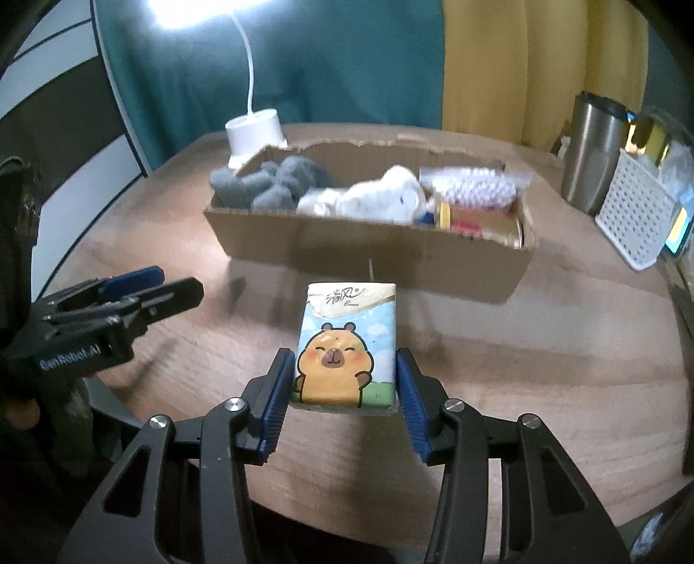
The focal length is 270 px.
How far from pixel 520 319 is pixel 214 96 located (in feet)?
2.417

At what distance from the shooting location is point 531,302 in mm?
183

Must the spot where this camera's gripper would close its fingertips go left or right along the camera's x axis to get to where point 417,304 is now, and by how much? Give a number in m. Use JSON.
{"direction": "right", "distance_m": 0.055}

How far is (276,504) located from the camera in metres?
0.117

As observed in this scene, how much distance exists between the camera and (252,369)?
17.8 centimetres

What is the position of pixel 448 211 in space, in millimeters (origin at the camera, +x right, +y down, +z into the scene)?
(72, -49, 169)

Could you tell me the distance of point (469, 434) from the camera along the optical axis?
0.197 ft

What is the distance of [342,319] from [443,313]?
0.335ft

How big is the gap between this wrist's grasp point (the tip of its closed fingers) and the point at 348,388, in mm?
29

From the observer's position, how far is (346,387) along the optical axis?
3.97 inches

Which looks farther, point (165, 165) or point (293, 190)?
point (165, 165)

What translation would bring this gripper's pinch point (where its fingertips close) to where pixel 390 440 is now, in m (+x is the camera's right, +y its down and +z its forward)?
(0.027, 0.058, 0.010)

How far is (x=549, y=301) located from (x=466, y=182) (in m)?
0.125

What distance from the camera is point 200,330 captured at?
0.202 m

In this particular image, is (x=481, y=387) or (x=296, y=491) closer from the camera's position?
(x=296, y=491)

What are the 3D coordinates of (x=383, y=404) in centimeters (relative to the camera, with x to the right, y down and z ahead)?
(1.6, 4.7, 9.6)

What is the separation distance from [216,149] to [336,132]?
0.877 ft

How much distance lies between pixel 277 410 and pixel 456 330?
0.473ft

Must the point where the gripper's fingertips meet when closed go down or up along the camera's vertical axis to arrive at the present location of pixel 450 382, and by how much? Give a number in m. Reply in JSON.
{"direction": "down", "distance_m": 0.028}

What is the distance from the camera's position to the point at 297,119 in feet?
1.683

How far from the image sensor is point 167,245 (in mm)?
284

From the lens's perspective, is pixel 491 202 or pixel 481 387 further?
pixel 491 202

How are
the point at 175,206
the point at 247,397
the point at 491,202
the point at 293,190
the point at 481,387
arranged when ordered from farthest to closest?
the point at 175,206
the point at 293,190
the point at 491,202
the point at 481,387
the point at 247,397

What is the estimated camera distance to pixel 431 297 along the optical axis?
0.200m

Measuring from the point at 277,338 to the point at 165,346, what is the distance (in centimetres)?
11.0

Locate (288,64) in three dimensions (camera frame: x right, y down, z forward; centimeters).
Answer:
(-11.2, -44.1, 39.7)

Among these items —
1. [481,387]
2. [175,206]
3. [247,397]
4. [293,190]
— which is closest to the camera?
[247,397]
